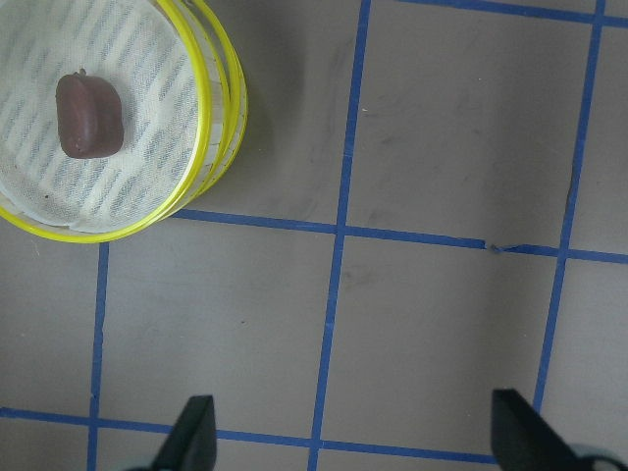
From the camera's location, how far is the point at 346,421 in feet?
1.634

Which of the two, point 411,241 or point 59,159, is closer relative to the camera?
point 59,159

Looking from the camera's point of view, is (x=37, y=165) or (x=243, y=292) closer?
(x=37, y=165)

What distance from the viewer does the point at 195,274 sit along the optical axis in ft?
1.572

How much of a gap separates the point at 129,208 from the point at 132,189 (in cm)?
1.6

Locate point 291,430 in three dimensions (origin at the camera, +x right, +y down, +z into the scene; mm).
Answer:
(-31, 218, 499)

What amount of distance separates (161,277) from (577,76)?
18.74 inches

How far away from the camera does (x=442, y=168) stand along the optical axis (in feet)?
1.536

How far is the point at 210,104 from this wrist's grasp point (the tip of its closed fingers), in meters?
0.258

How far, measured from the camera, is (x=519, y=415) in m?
0.126

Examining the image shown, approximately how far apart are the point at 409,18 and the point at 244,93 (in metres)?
0.181

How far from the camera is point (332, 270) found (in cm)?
48.0

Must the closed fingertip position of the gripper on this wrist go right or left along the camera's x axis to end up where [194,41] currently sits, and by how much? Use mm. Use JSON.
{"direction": "left", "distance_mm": 102}

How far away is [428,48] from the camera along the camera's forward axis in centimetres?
45.5

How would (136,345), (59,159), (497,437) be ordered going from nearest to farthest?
(497,437), (59,159), (136,345)

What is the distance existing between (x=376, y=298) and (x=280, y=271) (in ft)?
0.349

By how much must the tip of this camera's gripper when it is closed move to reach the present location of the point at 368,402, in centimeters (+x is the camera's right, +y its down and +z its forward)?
(4.2, 12.6, 33.6)

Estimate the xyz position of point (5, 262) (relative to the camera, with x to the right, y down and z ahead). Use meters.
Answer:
(-0.332, 0.032, 0.476)

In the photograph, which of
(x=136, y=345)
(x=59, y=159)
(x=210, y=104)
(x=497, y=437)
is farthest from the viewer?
(x=136, y=345)

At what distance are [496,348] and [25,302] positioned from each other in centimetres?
50.7

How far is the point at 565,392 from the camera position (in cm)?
49.6

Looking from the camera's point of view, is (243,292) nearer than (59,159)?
No

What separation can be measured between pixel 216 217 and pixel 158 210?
123 mm

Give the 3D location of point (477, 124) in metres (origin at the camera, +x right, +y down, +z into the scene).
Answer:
(0.161, -0.111, 0.463)

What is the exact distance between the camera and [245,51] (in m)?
0.455

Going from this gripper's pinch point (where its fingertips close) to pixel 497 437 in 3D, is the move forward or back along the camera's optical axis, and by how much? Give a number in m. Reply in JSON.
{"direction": "back", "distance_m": 0.018}

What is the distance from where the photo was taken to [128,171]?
1.258 ft
